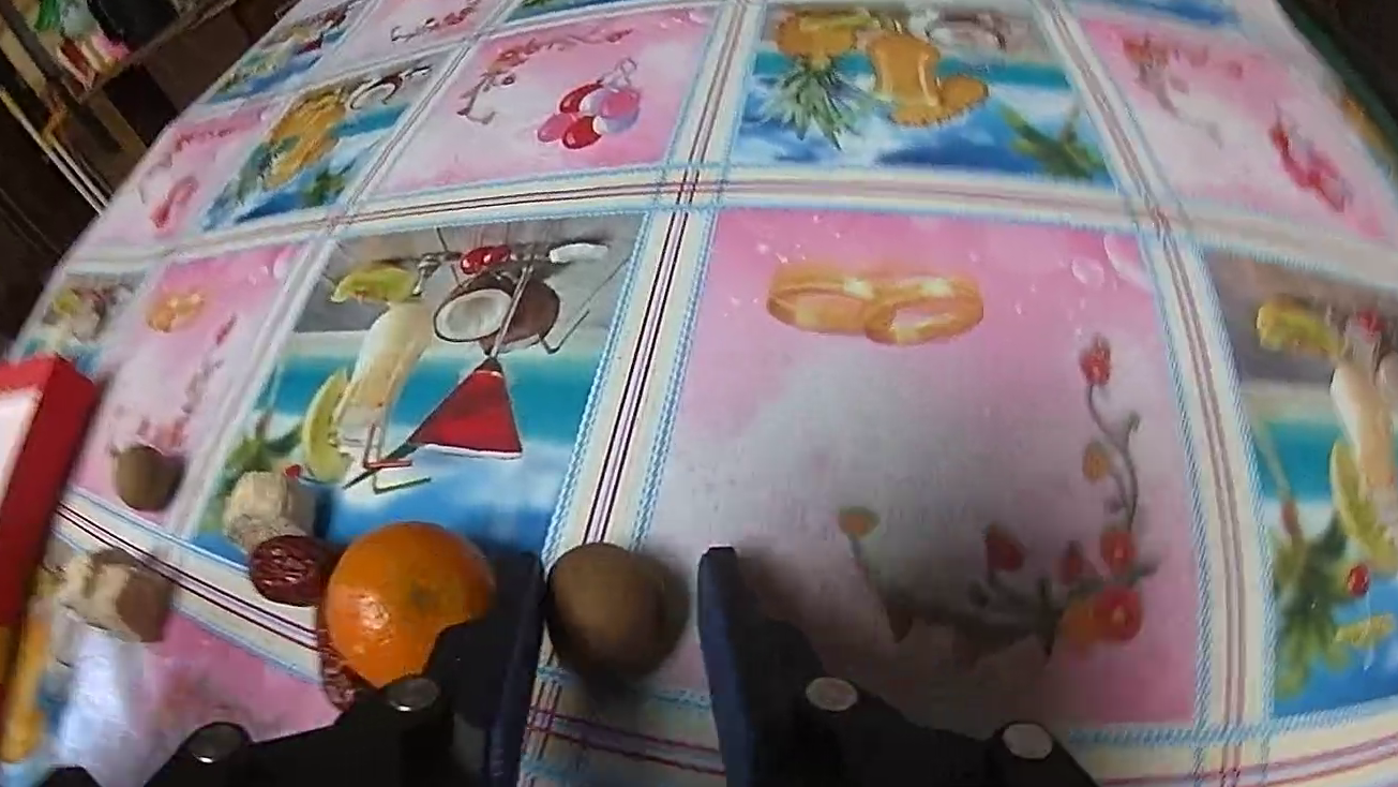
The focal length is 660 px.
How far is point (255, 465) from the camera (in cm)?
18.3
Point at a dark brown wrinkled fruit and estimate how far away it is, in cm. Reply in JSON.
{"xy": [287, 568], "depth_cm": 14.1}
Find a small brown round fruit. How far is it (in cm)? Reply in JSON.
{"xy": [614, 626], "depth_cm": 11.0}
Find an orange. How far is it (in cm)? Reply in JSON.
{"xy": [406, 582], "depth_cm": 11.3}
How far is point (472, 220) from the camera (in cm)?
21.2
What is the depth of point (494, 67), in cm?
27.9
